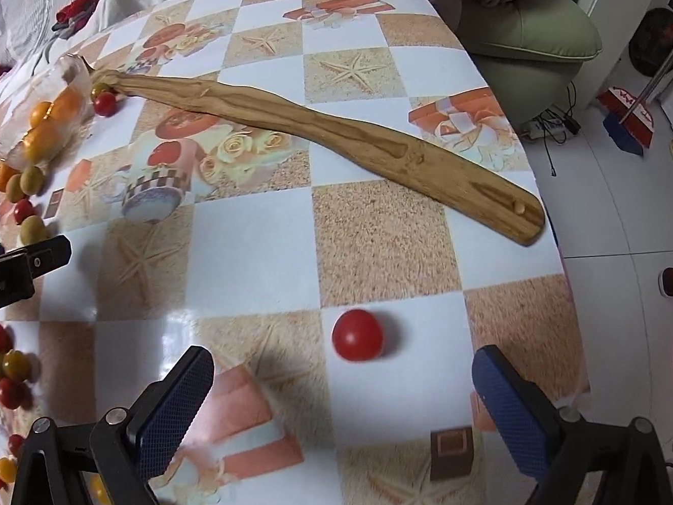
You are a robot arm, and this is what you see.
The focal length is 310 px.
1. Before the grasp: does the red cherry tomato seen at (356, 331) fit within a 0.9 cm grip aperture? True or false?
false
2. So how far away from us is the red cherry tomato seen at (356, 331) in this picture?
11.8 cm
